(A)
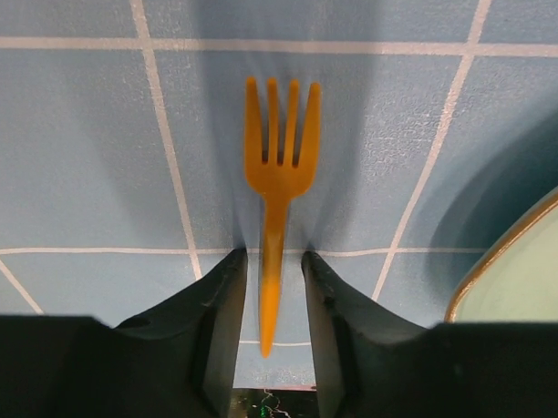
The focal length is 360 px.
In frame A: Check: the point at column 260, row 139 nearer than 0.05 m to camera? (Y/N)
N
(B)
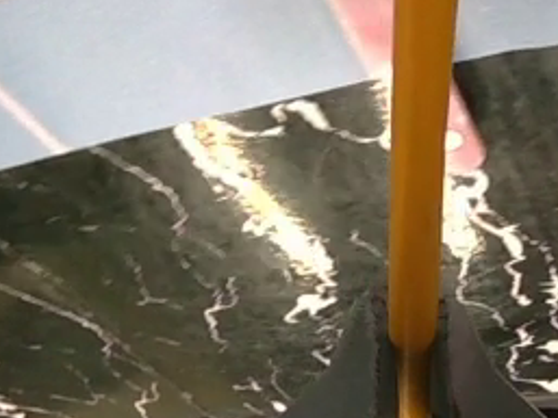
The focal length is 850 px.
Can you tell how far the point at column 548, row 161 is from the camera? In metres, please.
0.194 m
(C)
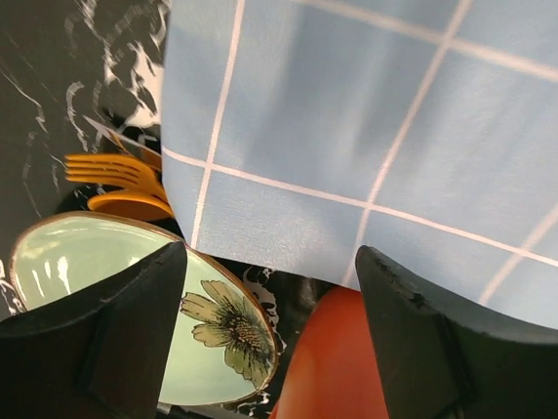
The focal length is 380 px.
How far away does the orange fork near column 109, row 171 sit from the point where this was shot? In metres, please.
0.212 m
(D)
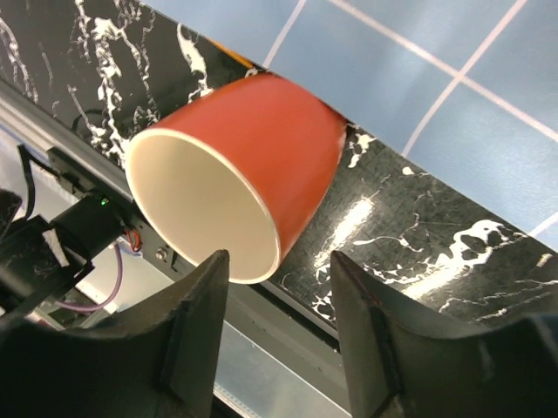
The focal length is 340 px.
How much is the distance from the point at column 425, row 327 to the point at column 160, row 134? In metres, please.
0.107 m
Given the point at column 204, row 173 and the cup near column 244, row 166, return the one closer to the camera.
the cup near column 244, row 166
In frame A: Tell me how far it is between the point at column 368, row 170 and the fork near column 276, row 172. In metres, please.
0.031 m
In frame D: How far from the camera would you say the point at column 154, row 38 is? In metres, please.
0.233 m
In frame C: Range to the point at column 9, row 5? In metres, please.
0.177 m
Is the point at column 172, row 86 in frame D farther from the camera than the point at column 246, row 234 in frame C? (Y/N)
Y
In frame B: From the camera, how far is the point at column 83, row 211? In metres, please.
0.240 m
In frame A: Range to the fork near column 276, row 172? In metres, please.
0.114 m
